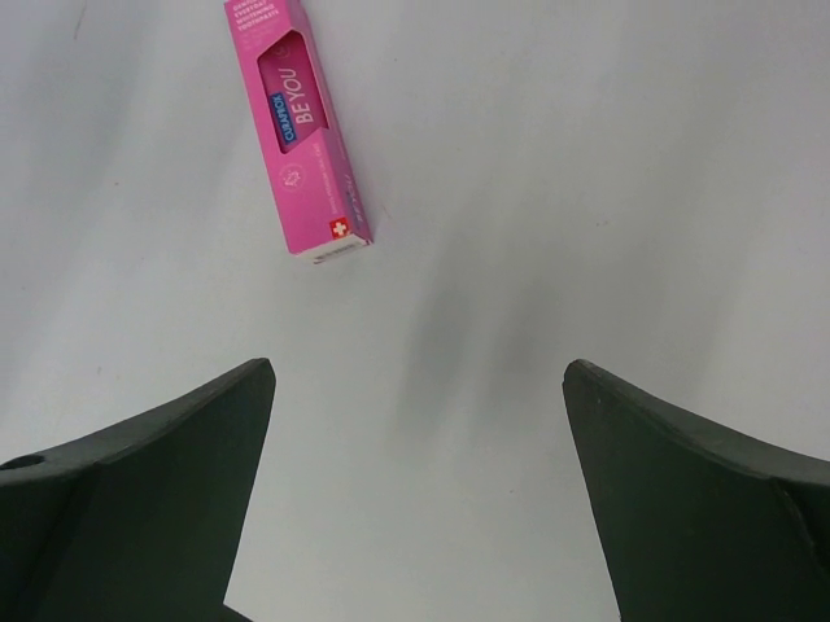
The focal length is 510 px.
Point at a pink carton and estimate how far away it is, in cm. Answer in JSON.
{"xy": [304, 149], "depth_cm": 27.4}
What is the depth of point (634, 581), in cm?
10.2
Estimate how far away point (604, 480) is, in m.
0.119
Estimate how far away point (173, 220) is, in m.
0.324
